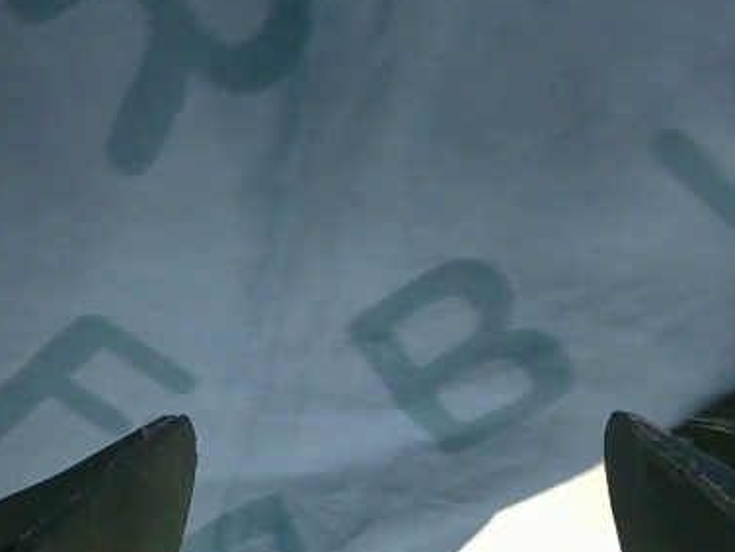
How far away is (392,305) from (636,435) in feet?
0.337

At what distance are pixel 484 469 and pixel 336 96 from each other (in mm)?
143

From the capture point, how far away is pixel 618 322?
9.55 inches

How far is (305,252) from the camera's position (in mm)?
206

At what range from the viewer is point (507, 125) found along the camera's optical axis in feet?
0.655

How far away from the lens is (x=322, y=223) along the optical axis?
0.203 m

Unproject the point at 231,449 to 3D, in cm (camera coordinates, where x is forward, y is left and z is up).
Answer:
(23.6, 4.2, -5.4)

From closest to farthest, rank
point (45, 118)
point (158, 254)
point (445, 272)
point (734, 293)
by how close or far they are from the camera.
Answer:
1. point (45, 118)
2. point (158, 254)
3. point (445, 272)
4. point (734, 293)

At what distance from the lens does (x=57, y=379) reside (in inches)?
8.30

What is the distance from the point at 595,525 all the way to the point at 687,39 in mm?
189

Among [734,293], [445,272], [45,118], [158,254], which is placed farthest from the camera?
[734,293]

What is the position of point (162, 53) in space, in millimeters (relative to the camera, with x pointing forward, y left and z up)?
(175, 45, 49)

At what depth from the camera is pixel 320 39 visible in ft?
0.591

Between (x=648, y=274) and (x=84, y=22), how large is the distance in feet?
0.559

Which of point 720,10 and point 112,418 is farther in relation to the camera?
point 112,418

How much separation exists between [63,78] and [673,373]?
201mm

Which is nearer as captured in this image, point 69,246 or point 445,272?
point 69,246

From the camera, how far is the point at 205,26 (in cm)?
17.4

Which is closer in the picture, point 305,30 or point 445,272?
point 305,30

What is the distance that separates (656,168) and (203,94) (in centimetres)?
12.4

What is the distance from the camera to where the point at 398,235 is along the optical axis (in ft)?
0.688

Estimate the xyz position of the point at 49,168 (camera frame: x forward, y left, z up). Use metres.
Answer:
(0.182, 0.074, 0.025)

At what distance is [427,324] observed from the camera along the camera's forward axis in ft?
0.745
